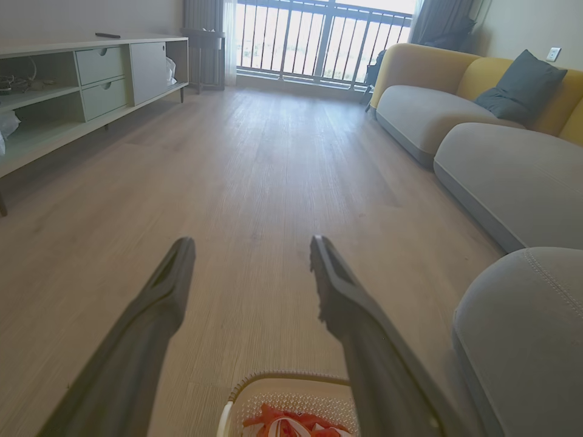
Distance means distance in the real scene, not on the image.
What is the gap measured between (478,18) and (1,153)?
11.771 ft

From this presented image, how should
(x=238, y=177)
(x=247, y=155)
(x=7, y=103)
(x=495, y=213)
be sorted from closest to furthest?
(x=7, y=103), (x=495, y=213), (x=238, y=177), (x=247, y=155)

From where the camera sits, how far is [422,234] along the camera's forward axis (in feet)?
3.966

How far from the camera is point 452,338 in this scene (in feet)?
2.299

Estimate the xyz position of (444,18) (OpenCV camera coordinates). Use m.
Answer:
(1.474, -1.928, 2.890)

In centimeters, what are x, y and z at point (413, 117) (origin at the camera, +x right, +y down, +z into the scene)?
(74.5, -62.3, 188.3)

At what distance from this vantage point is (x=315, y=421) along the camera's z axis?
0.514 metres

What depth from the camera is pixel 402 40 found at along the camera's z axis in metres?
3.152

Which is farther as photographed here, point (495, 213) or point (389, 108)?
point (389, 108)

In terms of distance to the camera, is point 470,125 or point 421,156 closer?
point 470,125

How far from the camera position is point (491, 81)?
6.651ft

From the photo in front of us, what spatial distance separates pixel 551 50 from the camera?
1.947 meters

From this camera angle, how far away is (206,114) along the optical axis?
217.5 centimetres

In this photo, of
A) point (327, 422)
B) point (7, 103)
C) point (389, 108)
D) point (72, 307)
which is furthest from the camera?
point (389, 108)

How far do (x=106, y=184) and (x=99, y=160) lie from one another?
252 millimetres

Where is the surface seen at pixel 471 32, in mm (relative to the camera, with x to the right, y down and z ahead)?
(1653, -1713, 2780)

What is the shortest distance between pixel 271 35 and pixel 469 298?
3310mm

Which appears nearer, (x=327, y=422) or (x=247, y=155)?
(x=327, y=422)

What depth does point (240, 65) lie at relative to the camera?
3262 mm

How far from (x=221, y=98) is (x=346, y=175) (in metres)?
1.662

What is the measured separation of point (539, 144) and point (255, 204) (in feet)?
3.742

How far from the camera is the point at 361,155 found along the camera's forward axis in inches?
73.63

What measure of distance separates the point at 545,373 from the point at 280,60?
3.459 meters
